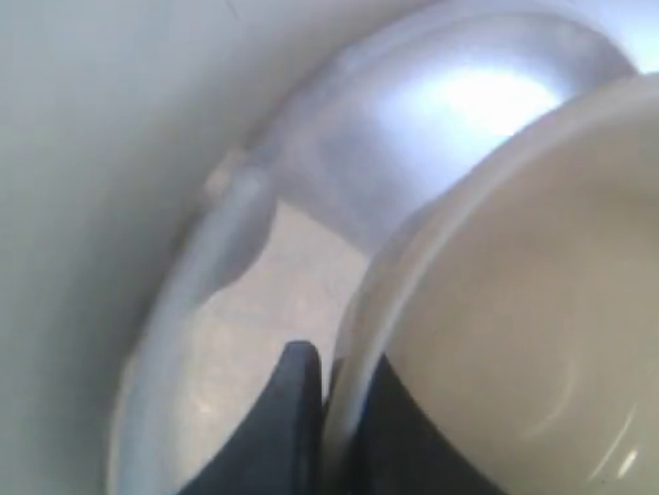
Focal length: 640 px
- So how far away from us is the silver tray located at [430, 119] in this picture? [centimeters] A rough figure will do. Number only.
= 18
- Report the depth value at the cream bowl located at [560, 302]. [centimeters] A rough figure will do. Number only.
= 16
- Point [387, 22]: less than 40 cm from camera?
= Yes.
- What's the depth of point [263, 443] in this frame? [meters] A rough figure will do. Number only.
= 0.08
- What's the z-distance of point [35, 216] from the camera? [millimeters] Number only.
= 134
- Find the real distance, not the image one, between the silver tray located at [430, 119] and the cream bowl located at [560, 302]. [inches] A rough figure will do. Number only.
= 2
